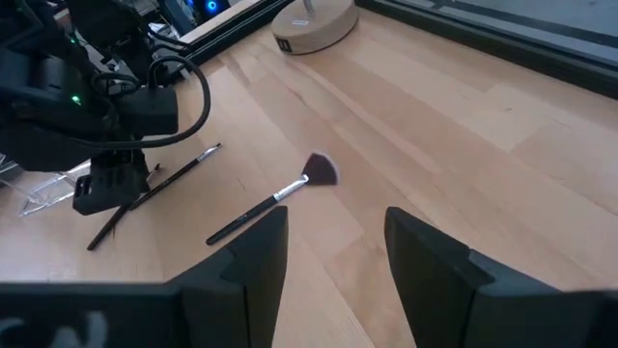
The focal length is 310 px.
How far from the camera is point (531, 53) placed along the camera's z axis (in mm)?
317

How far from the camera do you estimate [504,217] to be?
24.2 cm

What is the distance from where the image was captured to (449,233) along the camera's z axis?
24.9 centimetres

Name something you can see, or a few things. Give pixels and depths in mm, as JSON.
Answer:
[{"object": "fan brush", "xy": [281, 194], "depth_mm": 326}]

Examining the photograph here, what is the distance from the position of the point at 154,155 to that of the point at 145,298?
1.556ft

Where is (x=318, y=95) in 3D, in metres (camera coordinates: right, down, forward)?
(0.015, -0.107, 0.417)

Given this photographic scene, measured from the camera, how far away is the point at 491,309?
0.182 ft

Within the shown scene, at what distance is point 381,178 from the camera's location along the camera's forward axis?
0.992 feet

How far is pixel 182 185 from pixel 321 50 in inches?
11.18

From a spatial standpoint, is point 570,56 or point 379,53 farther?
point 379,53

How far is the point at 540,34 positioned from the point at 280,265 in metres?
0.384

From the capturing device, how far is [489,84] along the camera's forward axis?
1.080 feet

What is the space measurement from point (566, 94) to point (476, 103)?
7.5 cm

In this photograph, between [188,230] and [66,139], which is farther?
[188,230]

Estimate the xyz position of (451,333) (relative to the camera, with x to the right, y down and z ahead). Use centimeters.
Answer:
(3.2, 3.4, 6.8)

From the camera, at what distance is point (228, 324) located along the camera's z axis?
47mm

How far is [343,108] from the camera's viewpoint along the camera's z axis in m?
0.383

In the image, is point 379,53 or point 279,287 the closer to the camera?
point 279,287
